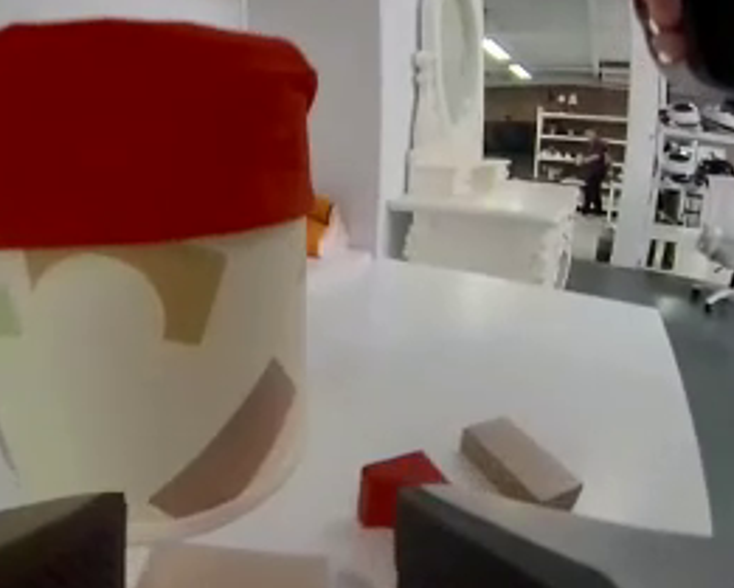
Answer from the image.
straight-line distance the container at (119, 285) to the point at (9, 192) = 4 centimeters
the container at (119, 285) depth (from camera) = 11 centimeters
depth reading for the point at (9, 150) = 8 centimeters
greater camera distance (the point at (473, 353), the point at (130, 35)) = The point at (473, 353)
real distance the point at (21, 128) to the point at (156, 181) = 4 centimeters
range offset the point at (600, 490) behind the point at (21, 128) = 12 centimeters
